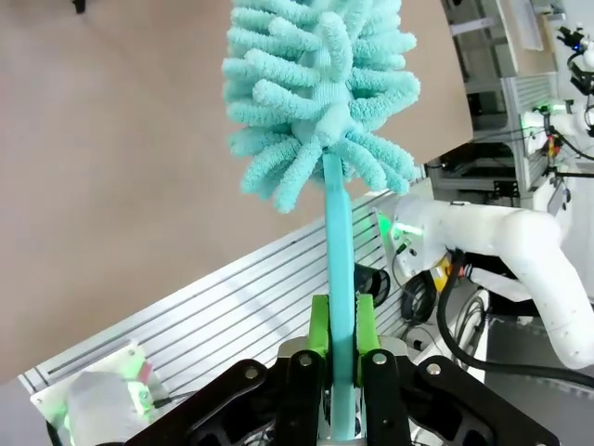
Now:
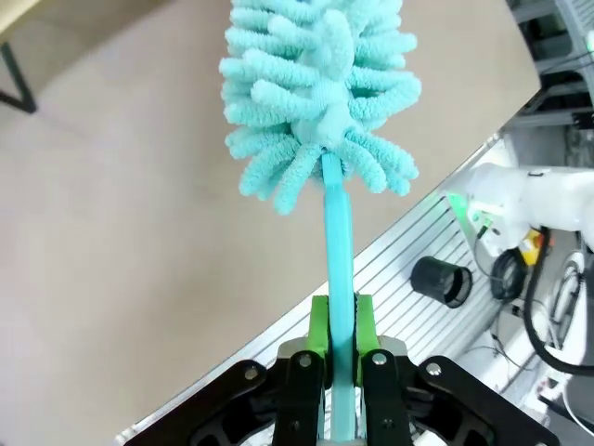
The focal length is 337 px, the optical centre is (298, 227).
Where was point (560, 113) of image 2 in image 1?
[483, 180]
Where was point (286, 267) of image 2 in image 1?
[247, 216]
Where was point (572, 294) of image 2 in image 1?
[475, 327]
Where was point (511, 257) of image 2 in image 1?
[422, 283]
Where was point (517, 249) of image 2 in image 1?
[429, 273]
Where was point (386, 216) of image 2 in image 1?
hidden
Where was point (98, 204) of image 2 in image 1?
[105, 110]
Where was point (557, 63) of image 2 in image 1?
[489, 135]
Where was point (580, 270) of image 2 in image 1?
[484, 307]
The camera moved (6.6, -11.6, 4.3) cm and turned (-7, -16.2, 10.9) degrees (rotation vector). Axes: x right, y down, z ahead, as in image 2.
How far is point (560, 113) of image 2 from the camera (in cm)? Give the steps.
Same point in image 1: (483, 180)
Lens distortion: too large to triangulate
Depth ≈ 124.9 cm
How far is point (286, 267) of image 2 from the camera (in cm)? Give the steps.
Same point in image 1: (247, 216)
Lens distortion: small
With the camera's turn undone = (247, 216) rotated by (7, 16.2, -10.9) degrees = (337, 175)
Shift in y = 175 − 267 = -92 px
Pixels from centre = 175 − 227 = -52 px
Depth = (focal length × move down − pixels from centre × move ahead) / shift = (337 × (-11.6) − (-52) × 4.3) / (-92) = (-3909.2 − (-223.6)) / (-92) = -3685.6 / (-92) = 40.1 cm
